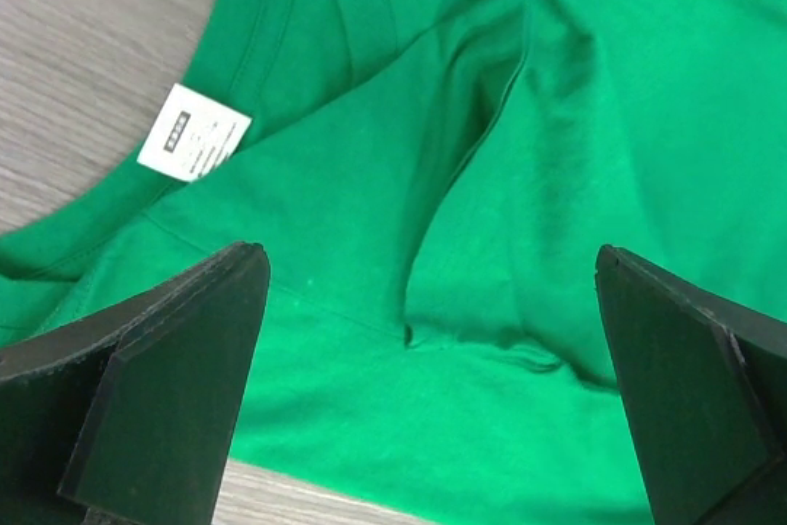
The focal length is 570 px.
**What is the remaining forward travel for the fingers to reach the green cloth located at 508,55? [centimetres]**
10.2 cm

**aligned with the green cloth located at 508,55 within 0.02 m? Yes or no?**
no

